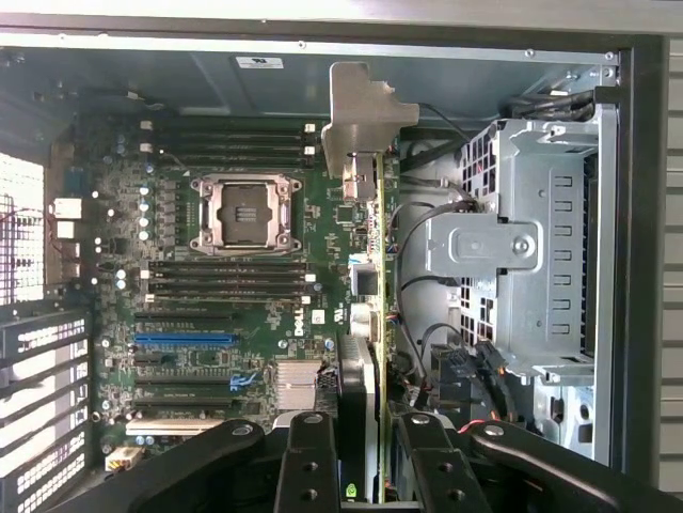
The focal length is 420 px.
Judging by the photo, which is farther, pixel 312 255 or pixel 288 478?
pixel 312 255

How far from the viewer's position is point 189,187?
398 mm

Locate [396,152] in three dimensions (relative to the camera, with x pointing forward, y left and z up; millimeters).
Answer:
(405, -54, 106)

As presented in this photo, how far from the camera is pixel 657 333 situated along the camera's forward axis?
260 millimetres

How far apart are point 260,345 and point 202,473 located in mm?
324

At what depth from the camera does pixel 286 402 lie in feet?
1.306

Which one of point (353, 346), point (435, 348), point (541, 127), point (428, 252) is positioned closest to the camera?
point (353, 346)

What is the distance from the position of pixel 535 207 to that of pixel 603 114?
83 millimetres

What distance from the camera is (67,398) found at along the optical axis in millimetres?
363

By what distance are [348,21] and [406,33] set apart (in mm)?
35

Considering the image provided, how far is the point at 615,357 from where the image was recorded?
259 mm

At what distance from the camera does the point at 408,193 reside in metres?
0.419

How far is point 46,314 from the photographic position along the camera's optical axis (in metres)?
0.342

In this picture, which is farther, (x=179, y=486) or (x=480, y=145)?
(x=480, y=145)

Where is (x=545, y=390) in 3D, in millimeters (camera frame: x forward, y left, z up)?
(325, -160, -100)

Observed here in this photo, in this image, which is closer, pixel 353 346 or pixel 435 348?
pixel 353 346

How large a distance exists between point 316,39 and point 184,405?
338 millimetres

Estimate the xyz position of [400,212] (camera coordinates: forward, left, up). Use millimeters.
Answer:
(410, -59, 49)

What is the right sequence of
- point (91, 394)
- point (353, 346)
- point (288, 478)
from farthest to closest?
point (91, 394) > point (353, 346) > point (288, 478)

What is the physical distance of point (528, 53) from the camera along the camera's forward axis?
0.258m

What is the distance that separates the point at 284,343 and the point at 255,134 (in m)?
0.201

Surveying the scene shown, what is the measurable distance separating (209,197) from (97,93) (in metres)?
0.121

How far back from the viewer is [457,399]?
0.333 metres
